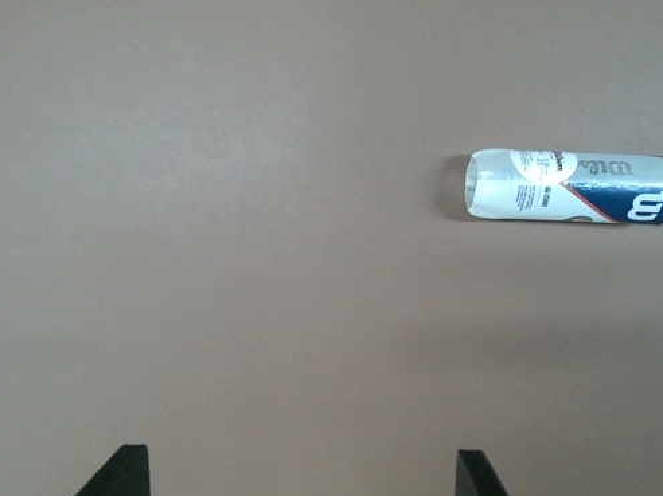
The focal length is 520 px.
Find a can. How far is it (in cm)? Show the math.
Pixel: (513, 183)
Edge pixels: (574, 220), (577, 152)
Span in pixels = √((577 − 574)² + (220 − 152)²) = 68 px
Actual span ≈ 7.2 cm
Depth = focal length × actual span / span in pixels = 520 × 7.2 / 68 = 55.1 cm
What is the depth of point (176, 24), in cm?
59.8
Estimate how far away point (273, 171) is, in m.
0.62
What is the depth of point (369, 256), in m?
0.63
